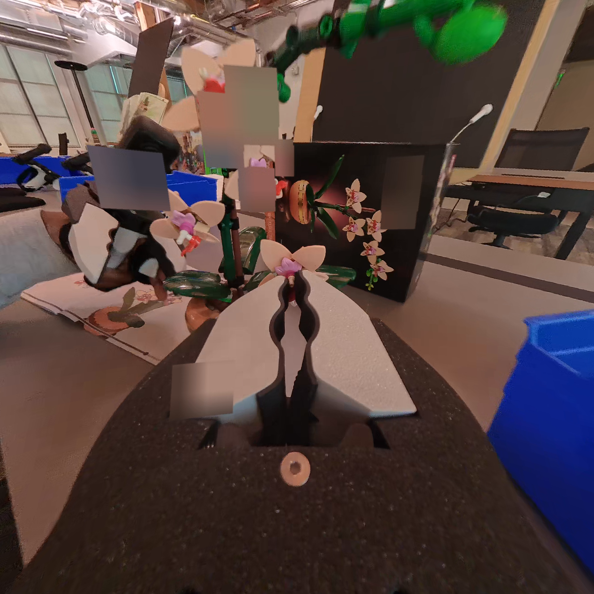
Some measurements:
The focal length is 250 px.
What's the camera's distance to the surface at 136,81?
1. 1.71 meters
2. 1.05 meters
2.
How far does the camera sit from the surface at 145,33?
1. 1.63 meters
2. 1.04 meters
2.
How far into the scene is the surface at 196,238, counting from the camera?
1. 0.09 meters
2. 0.18 meters
3. 0.76 meters
4. 0.37 meters
2.
Checking: how far is the surface at 36,228 from my camera right now?
1. 0.06 meters
2. 0.12 meters
3. 0.54 meters
4. 0.26 meters
4.
how far away is the surface at 38,250 from the camera in this shot
1. 0.26 meters
2. 0.16 meters
1.
Which of the surface at 195,223 or the surface at 287,322 is the shorter distance from the camera?
1. the surface at 287,322
2. the surface at 195,223
2.
